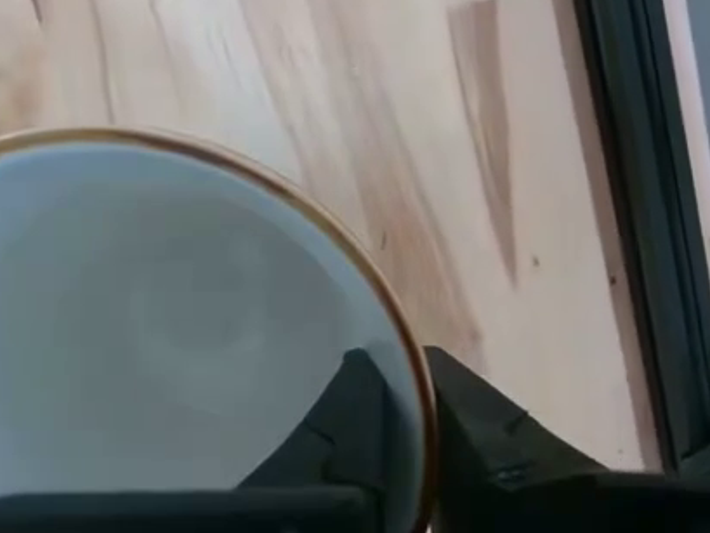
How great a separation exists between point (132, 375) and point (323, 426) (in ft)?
0.244

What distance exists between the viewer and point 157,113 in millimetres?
184

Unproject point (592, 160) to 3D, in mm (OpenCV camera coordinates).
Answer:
(89, -39, 214)

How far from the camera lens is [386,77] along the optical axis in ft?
0.645

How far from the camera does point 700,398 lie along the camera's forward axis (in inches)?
8.70

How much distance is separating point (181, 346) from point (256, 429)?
26mm

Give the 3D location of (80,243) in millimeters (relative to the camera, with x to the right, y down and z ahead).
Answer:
(-58, -5, 117)

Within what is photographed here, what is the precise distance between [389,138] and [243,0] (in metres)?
0.066

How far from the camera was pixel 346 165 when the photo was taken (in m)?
0.198

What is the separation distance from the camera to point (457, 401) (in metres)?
0.081

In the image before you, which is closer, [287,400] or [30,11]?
[287,400]

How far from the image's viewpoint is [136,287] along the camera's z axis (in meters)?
0.125

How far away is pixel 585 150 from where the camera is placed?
0.700 ft

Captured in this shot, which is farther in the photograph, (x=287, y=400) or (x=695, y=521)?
(x=287, y=400)

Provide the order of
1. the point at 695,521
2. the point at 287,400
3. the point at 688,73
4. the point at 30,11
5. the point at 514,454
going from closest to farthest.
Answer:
the point at 695,521
the point at 514,454
the point at 287,400
the point at 30,11
the point at 688,73

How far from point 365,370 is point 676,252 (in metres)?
0.168

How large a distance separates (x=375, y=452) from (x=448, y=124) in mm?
157

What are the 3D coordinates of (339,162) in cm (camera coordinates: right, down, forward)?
(-0.6, -3.6, 19.7)

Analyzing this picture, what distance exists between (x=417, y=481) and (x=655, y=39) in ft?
0.609

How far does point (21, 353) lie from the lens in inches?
4.74

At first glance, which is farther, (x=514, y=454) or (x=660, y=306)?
(x=660, y=306)

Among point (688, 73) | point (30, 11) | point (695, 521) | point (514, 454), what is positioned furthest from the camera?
point (688, 73)

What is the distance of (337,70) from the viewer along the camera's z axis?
193 mm
